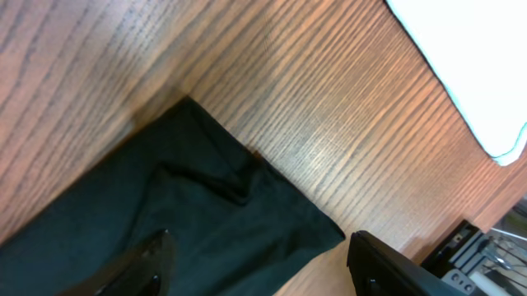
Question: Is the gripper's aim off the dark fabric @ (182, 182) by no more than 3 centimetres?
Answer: No

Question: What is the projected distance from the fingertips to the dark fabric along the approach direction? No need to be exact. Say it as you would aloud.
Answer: Nine centimetres

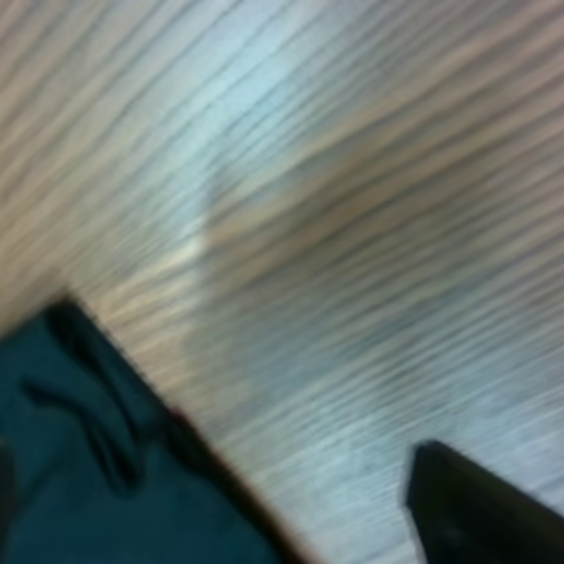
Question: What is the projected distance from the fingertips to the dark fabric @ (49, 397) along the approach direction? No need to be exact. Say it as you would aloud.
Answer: Twelve centimetres

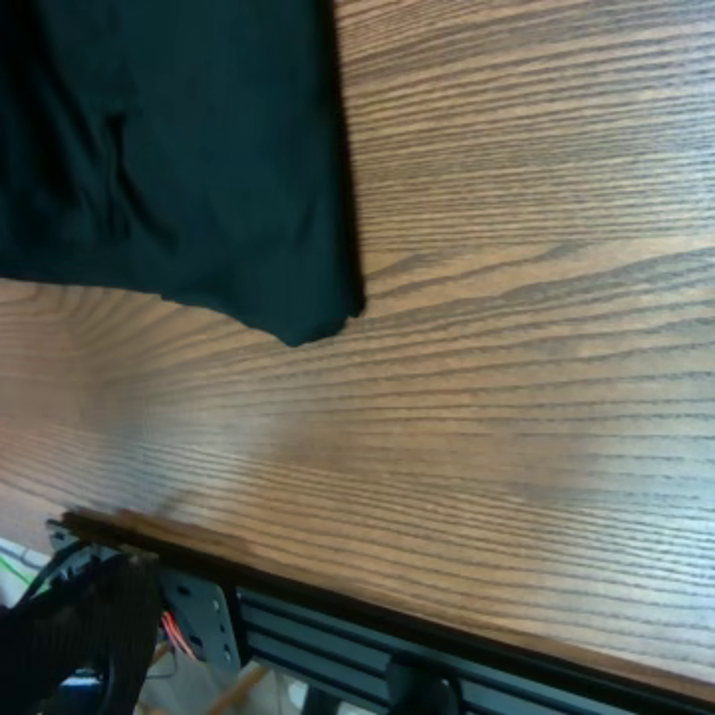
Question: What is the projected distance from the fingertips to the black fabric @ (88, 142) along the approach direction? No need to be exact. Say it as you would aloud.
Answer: Thirty-three centimetres

